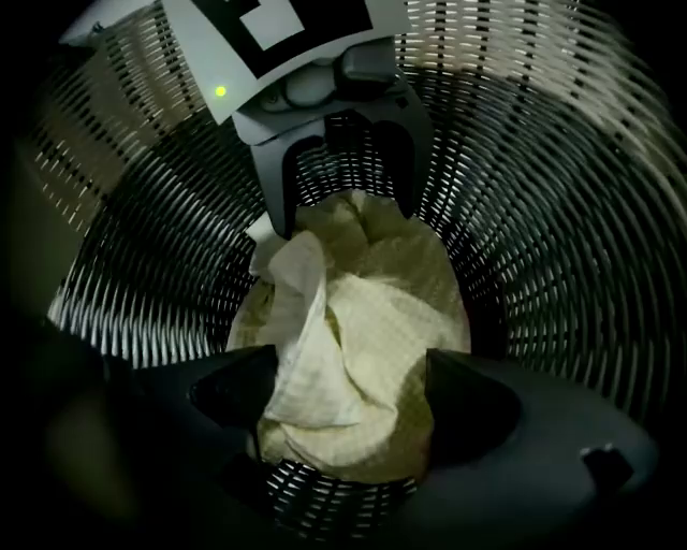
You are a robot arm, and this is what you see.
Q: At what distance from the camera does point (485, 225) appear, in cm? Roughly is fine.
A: Roughly 14 centimeters from the viewpoint.
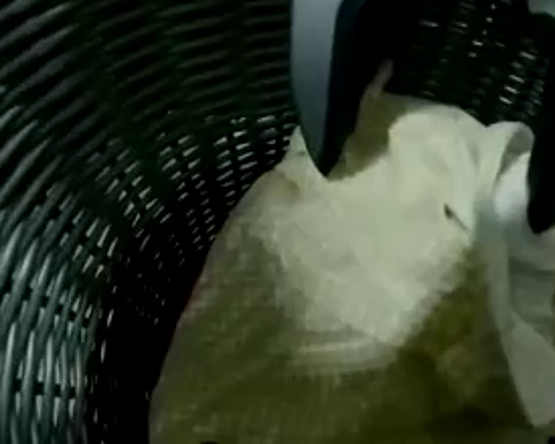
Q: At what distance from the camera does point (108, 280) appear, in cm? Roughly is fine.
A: Roughly 16 centimeters from the viewpoint.
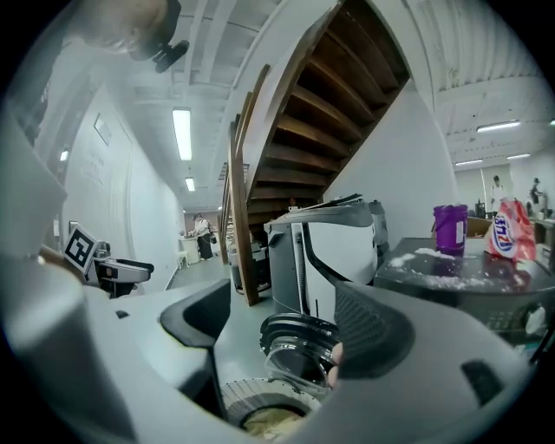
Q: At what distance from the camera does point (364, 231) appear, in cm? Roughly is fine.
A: Roughly 57 centimeters from the viewpoint.
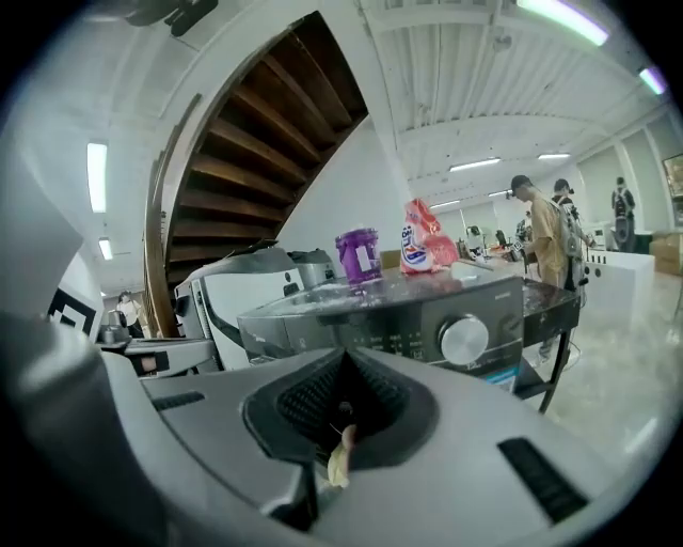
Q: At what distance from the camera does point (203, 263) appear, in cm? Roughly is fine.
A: Roughly 140 centimeters from the viewpoint.
